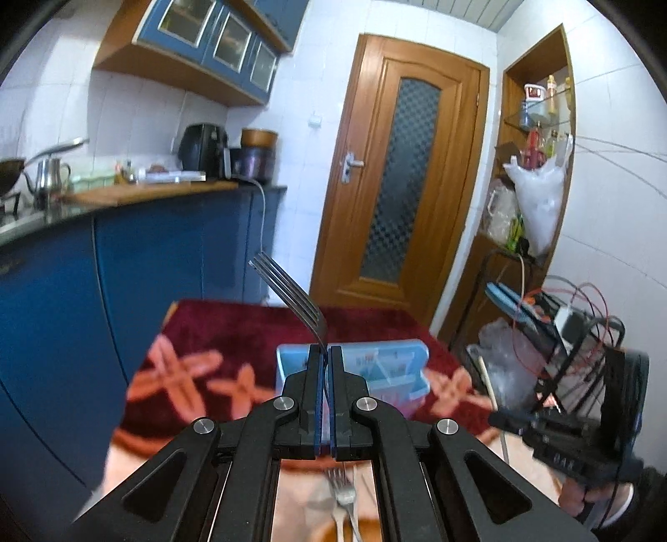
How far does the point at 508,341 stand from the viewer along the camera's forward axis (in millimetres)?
508

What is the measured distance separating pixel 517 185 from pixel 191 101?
158.9 cm

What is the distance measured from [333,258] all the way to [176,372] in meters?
1.30

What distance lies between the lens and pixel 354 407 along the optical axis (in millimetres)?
76

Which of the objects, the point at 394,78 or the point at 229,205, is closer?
the point at 229,205

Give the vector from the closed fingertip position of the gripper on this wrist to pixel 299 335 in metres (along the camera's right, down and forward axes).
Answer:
(-0.053, 0.058, 0.340)

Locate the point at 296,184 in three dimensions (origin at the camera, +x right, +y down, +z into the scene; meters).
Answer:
(-0.196, -0.626, 1.512)

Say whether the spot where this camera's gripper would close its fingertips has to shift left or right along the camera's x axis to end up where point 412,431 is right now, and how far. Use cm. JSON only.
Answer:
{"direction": "right", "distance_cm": 2.7}

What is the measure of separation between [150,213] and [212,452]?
73.6cm

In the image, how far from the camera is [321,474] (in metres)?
0.23

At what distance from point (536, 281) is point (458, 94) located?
121.9 cm

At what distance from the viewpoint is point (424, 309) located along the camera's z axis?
5.335ft

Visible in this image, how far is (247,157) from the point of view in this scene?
1242 mm

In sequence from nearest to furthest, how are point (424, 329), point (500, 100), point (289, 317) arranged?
point (289, 317) < point (424, 329) < point (500, 100)

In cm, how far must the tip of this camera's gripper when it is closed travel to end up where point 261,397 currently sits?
24.1

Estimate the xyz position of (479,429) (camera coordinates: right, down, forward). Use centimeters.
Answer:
(23.6, 22.5, 30.5)

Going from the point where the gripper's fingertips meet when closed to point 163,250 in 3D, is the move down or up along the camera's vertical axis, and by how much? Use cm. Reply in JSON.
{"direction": "up", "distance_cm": 14.2}

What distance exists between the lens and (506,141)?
101.7 centimetres

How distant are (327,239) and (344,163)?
1.515 ft

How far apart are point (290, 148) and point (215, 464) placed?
165.7 cm

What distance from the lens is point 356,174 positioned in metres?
1.35

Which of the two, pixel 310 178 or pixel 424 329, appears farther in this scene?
pixel 310 178

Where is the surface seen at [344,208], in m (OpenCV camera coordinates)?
(0.094, -0.443, 1.430)

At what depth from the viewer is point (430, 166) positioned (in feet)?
4.26

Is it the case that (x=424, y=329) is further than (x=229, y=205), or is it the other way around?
(x=229, y=205)

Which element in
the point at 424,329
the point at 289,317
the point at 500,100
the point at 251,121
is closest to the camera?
the point at 289,317

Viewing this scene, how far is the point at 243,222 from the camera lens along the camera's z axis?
46.14 inches
